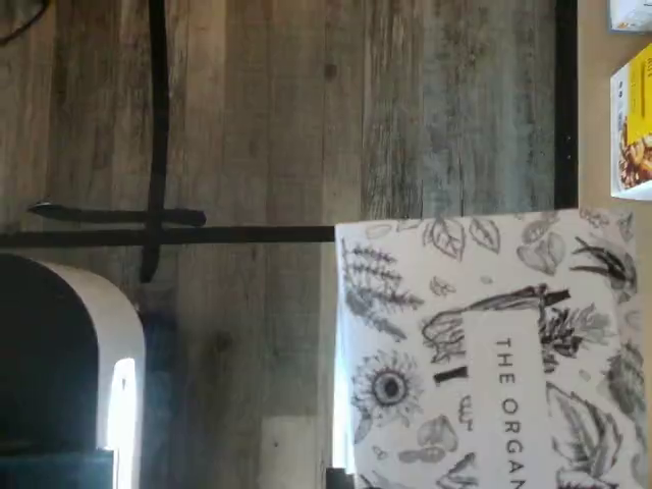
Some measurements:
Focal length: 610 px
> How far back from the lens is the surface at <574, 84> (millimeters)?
680
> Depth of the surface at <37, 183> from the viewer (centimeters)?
72.2
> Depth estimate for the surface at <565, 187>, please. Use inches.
27.4
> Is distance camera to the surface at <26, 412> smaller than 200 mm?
nope
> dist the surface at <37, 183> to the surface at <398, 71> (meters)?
0.446
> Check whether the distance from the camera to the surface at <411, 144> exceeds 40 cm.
yep
